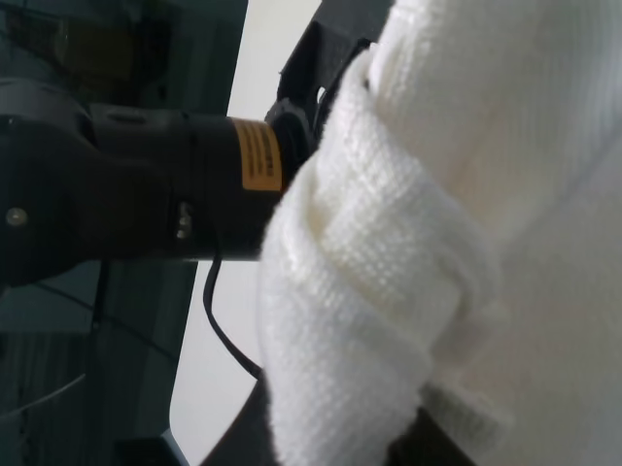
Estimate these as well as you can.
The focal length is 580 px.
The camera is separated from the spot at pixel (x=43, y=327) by 2.9 metres.
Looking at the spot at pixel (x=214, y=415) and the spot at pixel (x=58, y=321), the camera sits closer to the spot at pixel (x=214, y=415).
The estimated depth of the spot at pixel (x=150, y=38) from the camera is 2.7 metres.
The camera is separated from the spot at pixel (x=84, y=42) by 2.6 metres.
